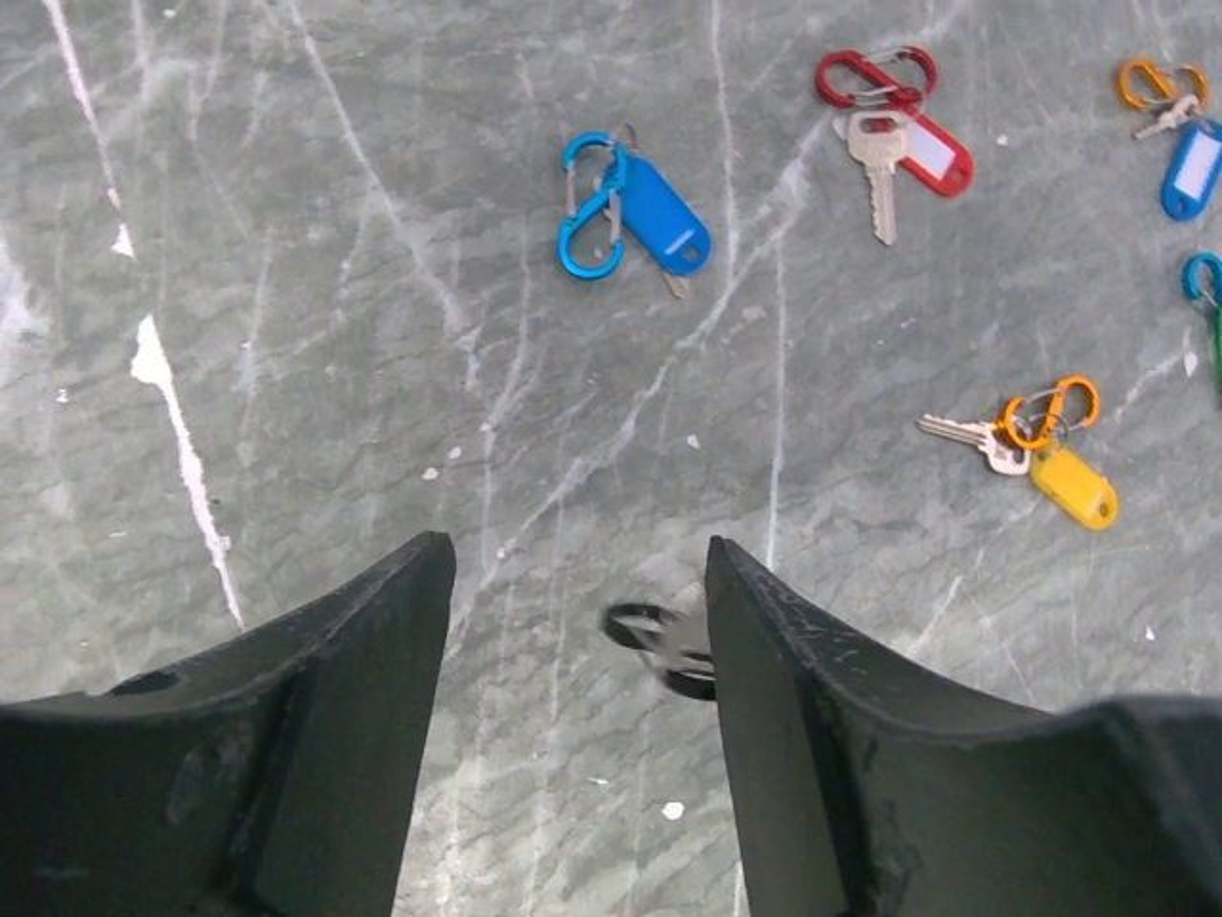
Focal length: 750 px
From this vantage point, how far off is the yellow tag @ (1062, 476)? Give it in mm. About 308 millimetres from the camera.
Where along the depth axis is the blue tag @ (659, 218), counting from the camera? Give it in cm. 26.7 centimetres from the camera.
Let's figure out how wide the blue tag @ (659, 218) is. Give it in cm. roughly 2.2 centimetres
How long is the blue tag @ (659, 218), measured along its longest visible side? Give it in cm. My estimate is 4.1 centimetres.
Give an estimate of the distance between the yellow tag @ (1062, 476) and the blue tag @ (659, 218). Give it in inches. Around 7.8 inches, point to point.
